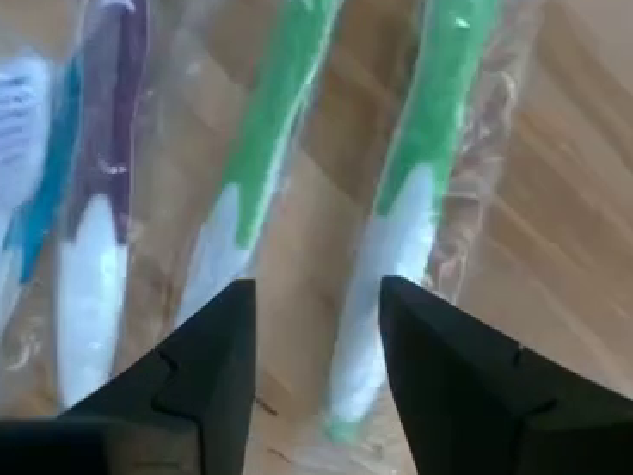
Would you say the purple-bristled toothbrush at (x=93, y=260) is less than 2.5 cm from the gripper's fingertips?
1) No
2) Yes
1
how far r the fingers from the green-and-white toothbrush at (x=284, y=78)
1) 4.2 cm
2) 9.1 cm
1
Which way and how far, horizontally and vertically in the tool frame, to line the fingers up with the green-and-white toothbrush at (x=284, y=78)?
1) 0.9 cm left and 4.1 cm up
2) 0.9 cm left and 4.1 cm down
1
